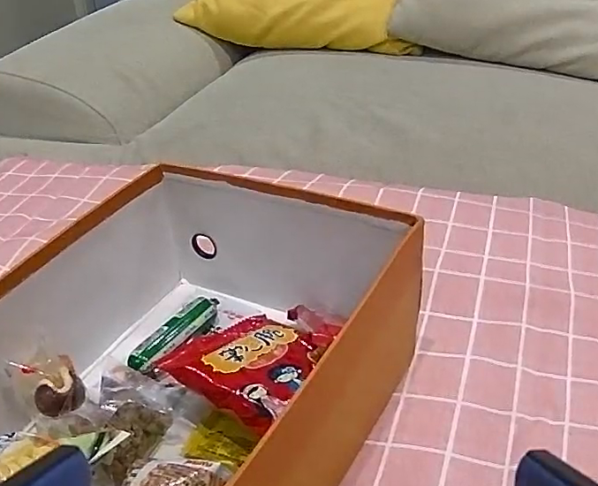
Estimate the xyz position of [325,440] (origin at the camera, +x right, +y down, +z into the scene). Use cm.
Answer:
(1.4, 10.2, 33.2)

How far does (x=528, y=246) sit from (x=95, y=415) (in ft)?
1.33

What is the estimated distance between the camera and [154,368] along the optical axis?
1.406ft

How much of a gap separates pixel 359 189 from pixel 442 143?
0.15 metres

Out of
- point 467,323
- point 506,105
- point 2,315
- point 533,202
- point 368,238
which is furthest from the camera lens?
point 506,105

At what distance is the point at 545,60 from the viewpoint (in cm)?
93.2

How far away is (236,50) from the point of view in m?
1.14

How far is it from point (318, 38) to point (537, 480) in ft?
3.29

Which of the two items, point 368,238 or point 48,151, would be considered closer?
point 368,238

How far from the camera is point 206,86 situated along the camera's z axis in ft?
3.40

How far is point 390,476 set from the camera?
382 millimetres

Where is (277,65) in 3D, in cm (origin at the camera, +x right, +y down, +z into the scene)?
(-3.2, -27.1, 99.2)

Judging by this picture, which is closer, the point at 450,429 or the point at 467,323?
the point at 450,429

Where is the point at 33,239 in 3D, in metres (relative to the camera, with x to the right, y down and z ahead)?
(-0.260, -0.006, 0.614)

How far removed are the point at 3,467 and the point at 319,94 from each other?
681mm

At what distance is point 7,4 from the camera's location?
2.44 metres

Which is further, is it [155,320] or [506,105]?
[506,105]

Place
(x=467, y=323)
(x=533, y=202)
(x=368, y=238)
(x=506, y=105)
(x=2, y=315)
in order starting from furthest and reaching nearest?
(x=506, y=105) → (x=533, y=202) → (x=467, y=323) → (x=368, y=238) → (x=2, y=315)

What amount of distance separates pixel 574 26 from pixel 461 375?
0.70 meters

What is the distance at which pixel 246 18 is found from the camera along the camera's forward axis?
1069 mm

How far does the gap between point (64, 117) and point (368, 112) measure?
0.42 m

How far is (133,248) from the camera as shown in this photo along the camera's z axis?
0.49 meters

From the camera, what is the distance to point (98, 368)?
0.47m
